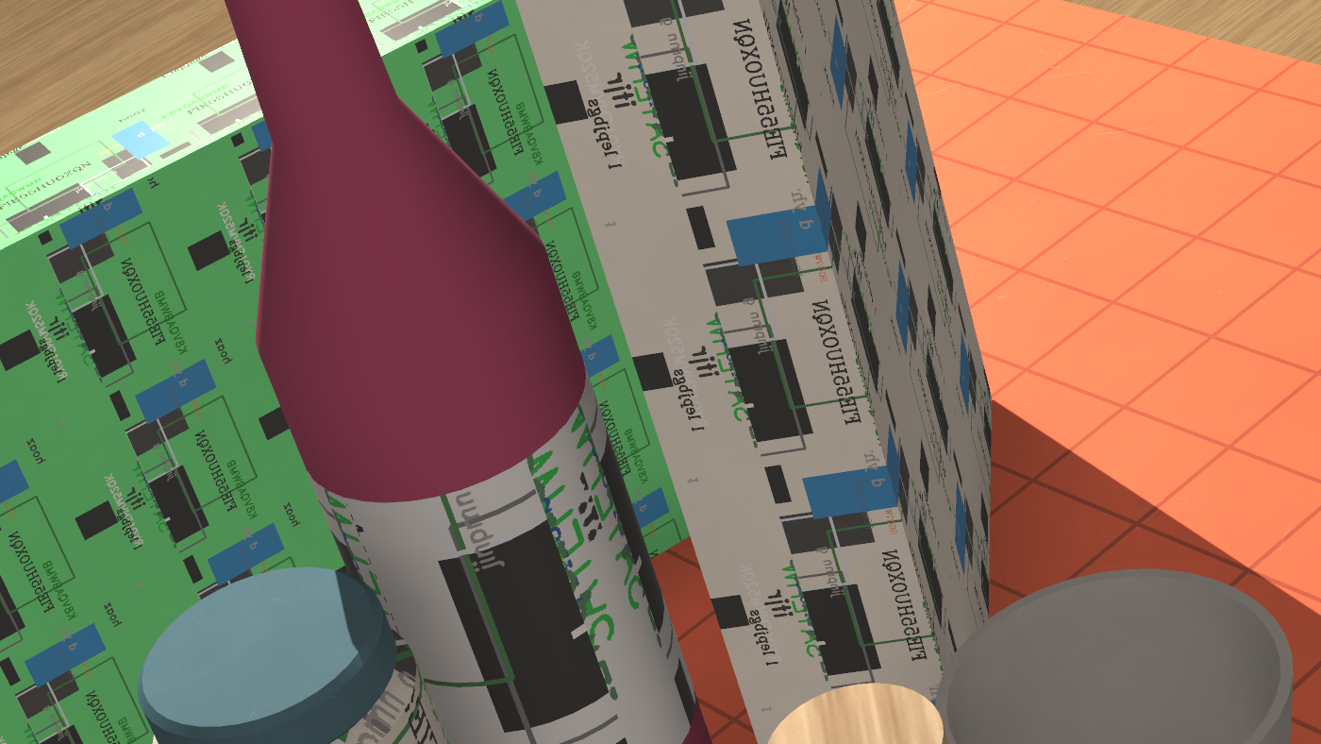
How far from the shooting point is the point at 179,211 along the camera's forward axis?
2.623ft

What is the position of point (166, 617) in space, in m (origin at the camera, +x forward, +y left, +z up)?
(0.845, 0.143, -0.071)

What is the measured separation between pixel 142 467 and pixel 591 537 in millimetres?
152

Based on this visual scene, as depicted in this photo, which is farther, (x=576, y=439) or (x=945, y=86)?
(x=945, y=86)

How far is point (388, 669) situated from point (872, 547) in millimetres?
127

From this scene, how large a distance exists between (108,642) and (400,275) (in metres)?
0.200

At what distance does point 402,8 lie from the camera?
32.95 inches

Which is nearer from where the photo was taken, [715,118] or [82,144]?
[715,118]

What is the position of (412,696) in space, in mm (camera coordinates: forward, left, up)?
(710, 60, -79)

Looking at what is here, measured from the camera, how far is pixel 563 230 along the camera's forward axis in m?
0.865

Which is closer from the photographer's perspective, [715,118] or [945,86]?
[715,118]

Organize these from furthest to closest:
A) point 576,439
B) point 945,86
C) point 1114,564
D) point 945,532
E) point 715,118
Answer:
point 945,86 > point 1114,564 > point 945,532 > point 576,439 > point 715,118

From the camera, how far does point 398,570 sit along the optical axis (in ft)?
2.408

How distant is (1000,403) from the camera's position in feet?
3.113

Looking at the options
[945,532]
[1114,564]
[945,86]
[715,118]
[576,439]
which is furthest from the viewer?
[945,86]

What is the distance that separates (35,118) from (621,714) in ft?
9.544

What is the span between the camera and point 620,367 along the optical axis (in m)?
0.894

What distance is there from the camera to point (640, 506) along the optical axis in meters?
0.918

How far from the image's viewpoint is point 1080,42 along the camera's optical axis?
44.58 inches

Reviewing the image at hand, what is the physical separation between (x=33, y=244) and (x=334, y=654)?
159 mm

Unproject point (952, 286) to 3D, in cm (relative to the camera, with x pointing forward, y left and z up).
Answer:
(90.0, -9.0, 2.6)

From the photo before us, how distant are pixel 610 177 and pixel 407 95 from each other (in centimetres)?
15.4

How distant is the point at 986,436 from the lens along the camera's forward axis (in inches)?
36.32
